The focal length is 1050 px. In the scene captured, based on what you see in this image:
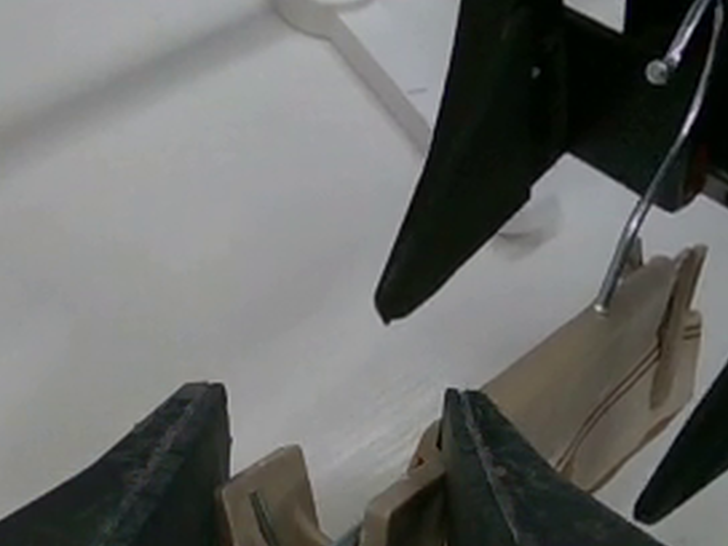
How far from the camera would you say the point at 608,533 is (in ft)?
0.293

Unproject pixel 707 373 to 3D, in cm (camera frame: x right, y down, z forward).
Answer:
(17.3, 5.1, 52.2)

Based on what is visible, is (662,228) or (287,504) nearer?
(287,504)

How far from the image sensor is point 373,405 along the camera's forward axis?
18.72 inches

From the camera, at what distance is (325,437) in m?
0.462

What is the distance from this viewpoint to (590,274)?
0.538 meters

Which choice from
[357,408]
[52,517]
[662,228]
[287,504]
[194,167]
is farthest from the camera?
[662,228]

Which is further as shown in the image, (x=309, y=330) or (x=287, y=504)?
(x=309, y=330)

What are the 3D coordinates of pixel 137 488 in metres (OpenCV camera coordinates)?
(-0.022, 0.021, 0.103)

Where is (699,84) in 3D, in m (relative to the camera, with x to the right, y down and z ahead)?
(0.082, -0.046, 0.254)

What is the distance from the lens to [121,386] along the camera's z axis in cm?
45.4

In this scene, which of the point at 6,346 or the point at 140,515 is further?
the point at 6,346

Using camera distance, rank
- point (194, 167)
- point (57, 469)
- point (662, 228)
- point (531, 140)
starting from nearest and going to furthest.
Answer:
point (531, 140) < point (57, 469) < point (194, 167) < point (662, 228)

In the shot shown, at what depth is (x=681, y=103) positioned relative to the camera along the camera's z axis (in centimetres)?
26.2

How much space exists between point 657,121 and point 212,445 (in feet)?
0.584

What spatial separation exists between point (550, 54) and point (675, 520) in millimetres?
291

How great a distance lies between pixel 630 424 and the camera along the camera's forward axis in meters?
0.236

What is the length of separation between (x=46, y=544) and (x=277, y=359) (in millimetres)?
387

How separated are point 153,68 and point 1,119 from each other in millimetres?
82

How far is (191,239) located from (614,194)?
0.230 meters

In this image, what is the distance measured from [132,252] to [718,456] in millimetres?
326

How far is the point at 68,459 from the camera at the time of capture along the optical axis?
433 mm

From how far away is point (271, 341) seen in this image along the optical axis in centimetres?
48.0
